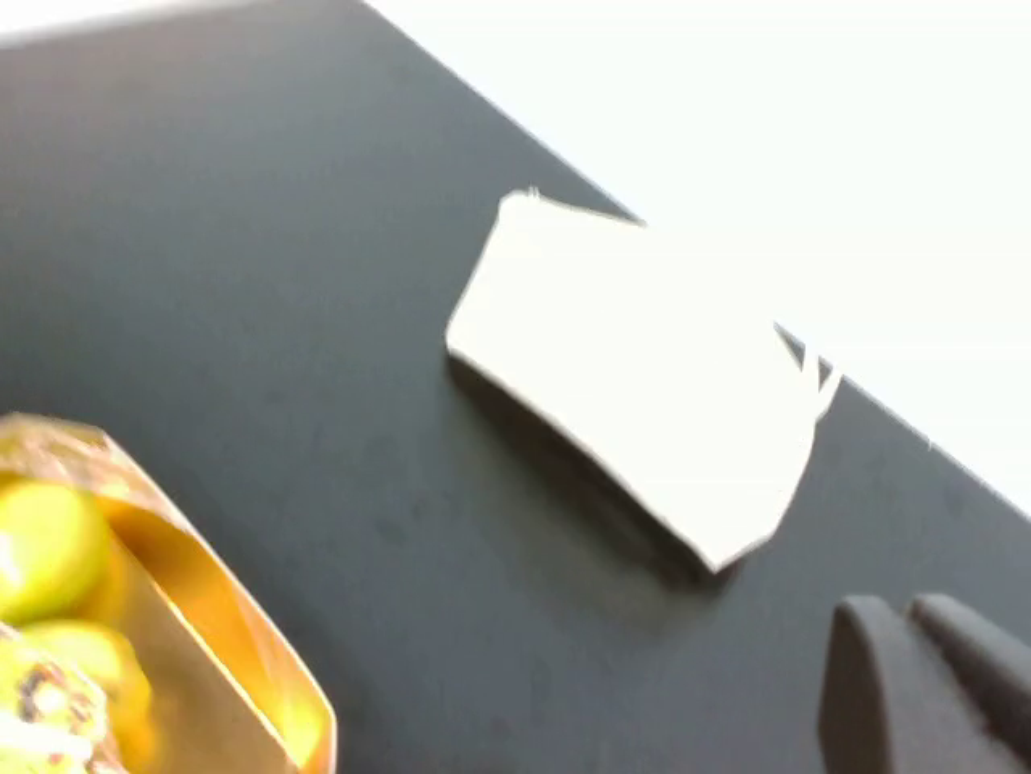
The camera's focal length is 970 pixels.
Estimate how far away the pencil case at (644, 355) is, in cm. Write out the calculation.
Physical size ~ 21.3 cm
Endpoints: (494, 227), (796, 485)
Size in pixels = sqrt((796 - 494)**2 + (485 - 227)**2) = 397 px
Distance from the camera = focal length * physical size / size in pixels = 970 * 21.3 / 397 = 52.0 cm
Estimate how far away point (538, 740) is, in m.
0.399
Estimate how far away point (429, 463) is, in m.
0.482
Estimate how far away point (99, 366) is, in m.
0.471
